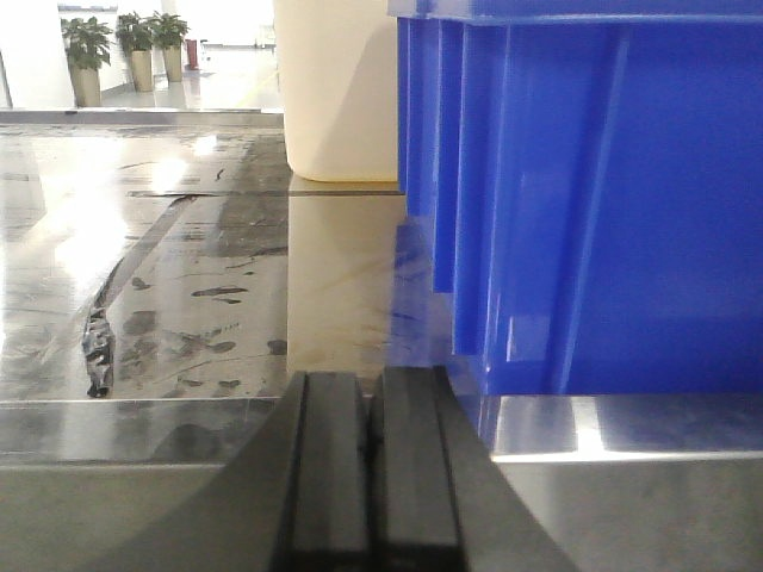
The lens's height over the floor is 15.6 cm.
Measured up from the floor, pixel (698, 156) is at 11.0 cm.
